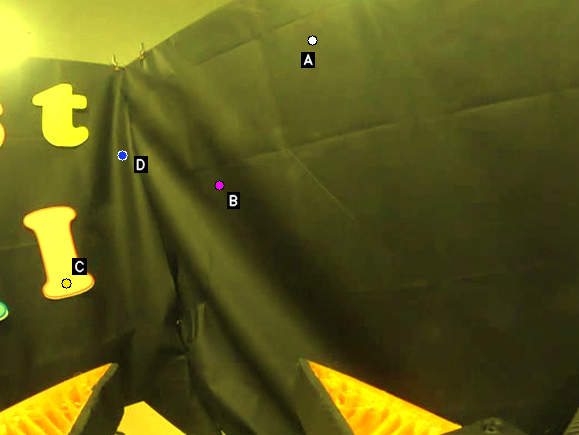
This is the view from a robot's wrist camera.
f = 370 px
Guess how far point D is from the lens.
Around 111.2 cm.

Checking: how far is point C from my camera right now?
It's about 85.7 cm away.

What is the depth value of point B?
About 89.2 cm.

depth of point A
Estimated at 74.7 cm.

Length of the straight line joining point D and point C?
53.8 cm

